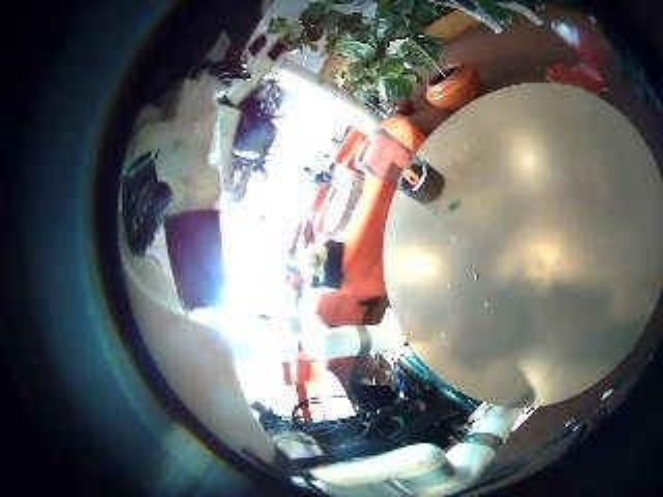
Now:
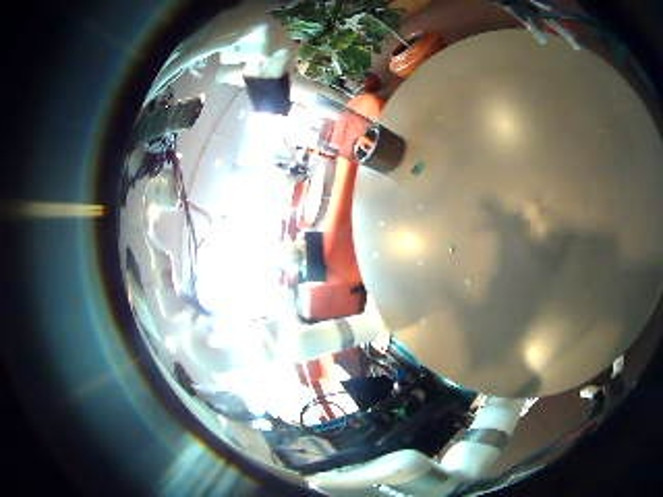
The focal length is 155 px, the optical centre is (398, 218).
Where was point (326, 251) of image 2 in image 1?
[345, 261]
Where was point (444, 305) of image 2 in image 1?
[462, 324]
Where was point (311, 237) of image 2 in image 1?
[333, 245]
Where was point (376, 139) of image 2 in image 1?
[423, 176]
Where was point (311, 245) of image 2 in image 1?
[333, 253]
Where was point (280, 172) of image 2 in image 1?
[307, 177]
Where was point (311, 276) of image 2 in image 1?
[327, 282]
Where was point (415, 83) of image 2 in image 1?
[457, 124]
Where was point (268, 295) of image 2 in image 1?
[272, 290]
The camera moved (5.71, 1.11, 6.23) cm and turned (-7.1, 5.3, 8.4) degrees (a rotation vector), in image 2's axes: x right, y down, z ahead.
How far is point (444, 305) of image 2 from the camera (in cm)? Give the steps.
In image 1: (462, 324)
Lens distortion: too large to triangulate
Depth by eye ≈ 25.8 cm
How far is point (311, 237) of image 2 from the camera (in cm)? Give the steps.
In image 1: (333, 245)
Lens distortion: too large to triangulate
Depth by eye ≈ 105.3 cm
